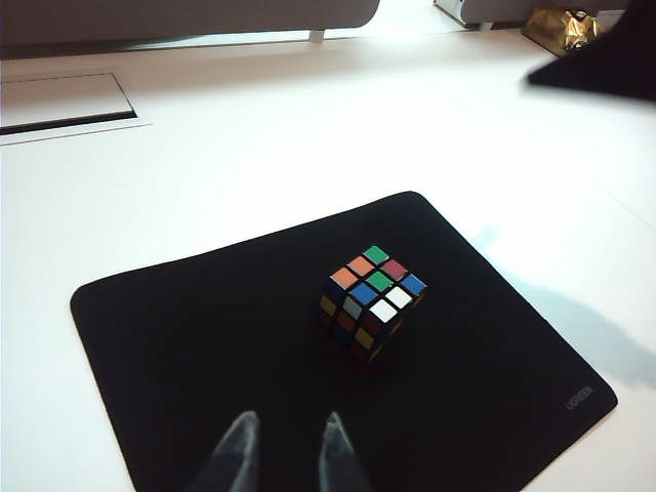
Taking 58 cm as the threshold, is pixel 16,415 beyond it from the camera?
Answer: No
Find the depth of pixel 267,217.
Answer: 45.7 cm
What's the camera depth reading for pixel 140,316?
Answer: 35.5 cm
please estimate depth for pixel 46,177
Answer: 42.7 cm
